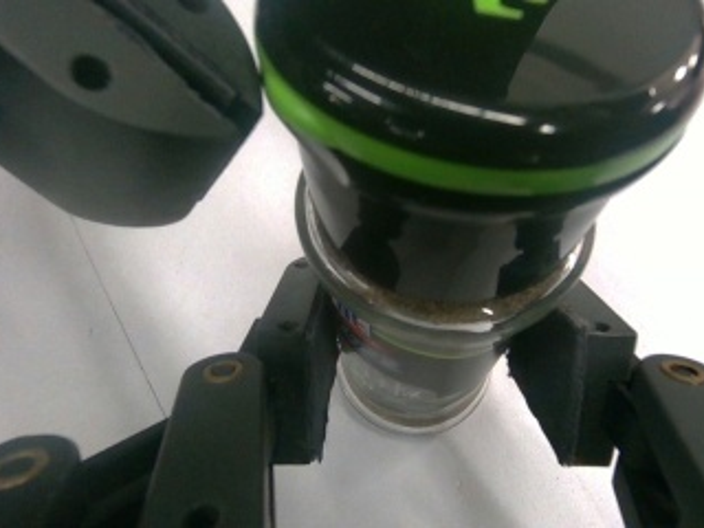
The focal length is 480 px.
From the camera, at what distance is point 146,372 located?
138 millimetres

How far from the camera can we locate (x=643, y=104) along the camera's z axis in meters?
0.033

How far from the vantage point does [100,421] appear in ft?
0.433

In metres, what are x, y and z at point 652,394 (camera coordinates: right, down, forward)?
(0.039, 0.017, 0.059)

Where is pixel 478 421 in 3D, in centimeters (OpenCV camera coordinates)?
(3.4, 4.2, 12.6)

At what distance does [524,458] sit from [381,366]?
0.072 m

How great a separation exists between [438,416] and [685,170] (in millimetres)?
137

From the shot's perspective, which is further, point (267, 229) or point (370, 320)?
point (267, 229)

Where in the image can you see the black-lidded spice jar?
(443, 221)

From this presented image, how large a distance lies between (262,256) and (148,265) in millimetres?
36

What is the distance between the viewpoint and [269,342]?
71 millimetres

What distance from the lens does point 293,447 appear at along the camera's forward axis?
2.79 inches

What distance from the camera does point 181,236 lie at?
16.0 centimetres

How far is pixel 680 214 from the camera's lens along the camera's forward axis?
154 millimetres

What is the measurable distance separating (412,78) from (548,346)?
0.193 feet

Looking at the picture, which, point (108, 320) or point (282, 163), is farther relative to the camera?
point (282, 163)

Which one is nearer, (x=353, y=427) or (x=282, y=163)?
(x=353, y=427)

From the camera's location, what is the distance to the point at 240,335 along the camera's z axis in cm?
14.2
